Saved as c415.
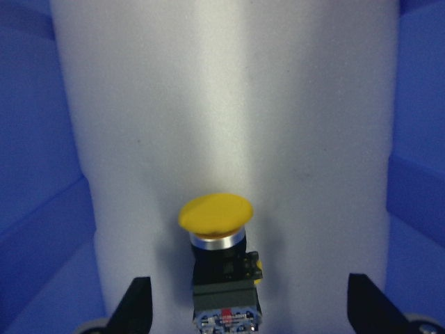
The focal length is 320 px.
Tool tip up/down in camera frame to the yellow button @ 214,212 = Up
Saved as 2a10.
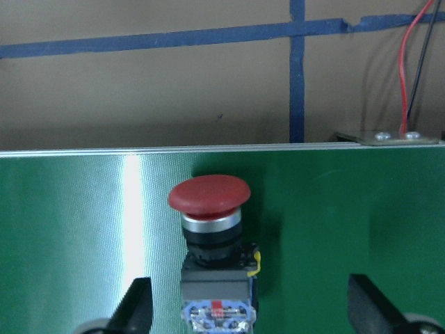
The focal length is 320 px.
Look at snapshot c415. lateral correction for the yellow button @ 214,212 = Left
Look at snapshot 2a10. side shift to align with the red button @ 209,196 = Left: 1.9 centimeters
